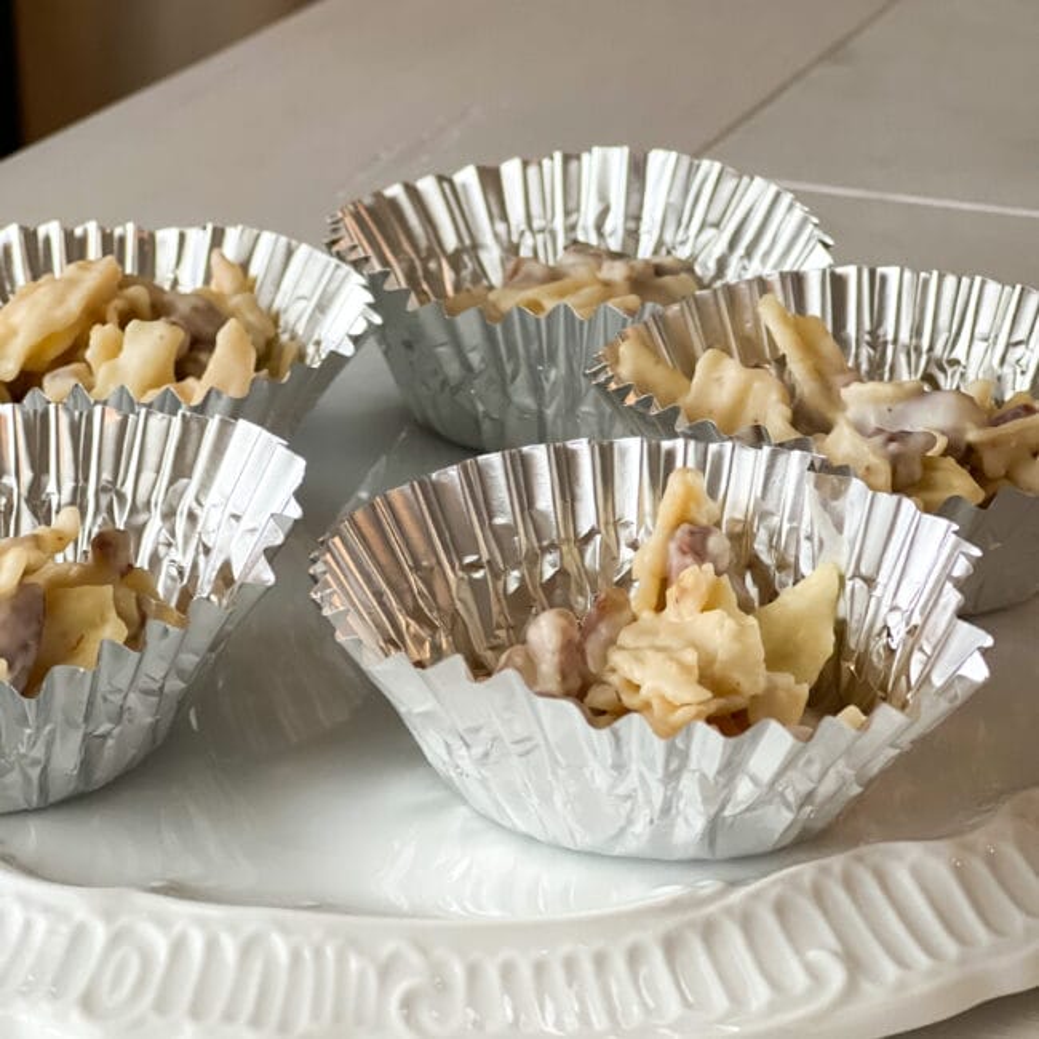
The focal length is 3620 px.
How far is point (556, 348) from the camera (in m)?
0.582
